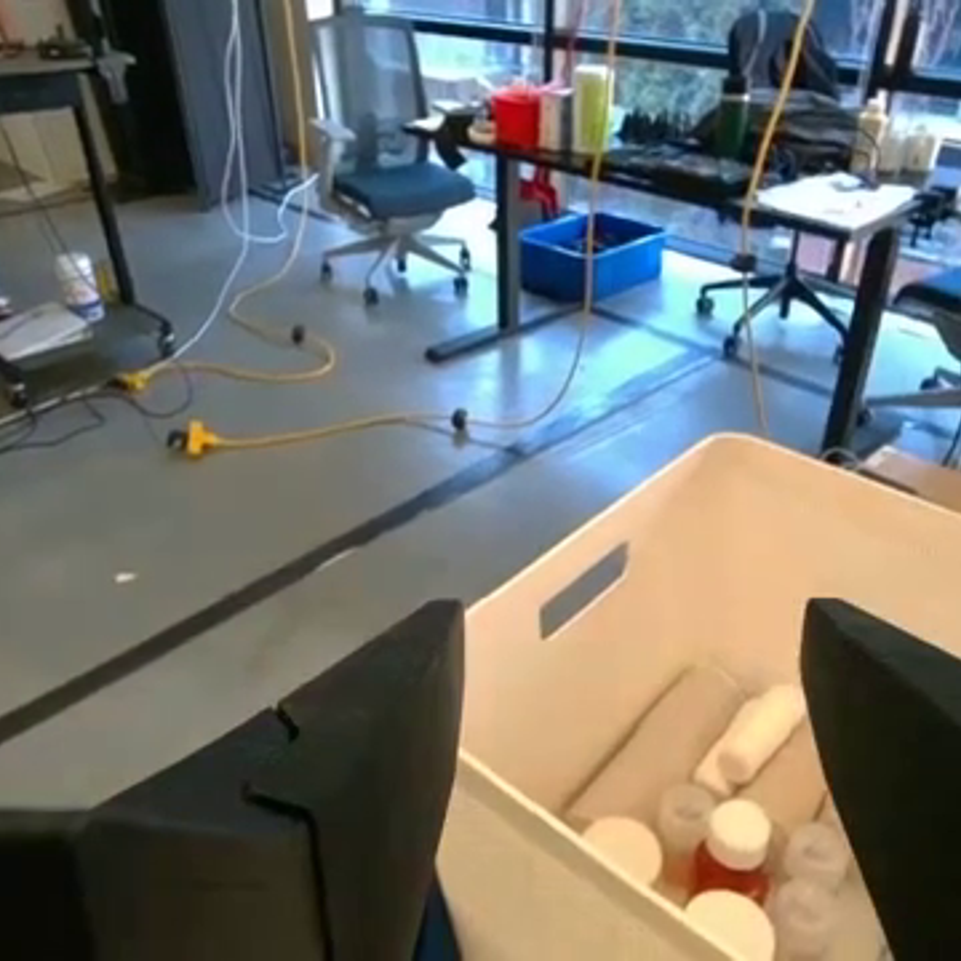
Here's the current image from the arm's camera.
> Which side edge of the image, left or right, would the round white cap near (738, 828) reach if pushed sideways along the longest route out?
Left
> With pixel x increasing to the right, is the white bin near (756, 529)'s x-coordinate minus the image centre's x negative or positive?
Positive
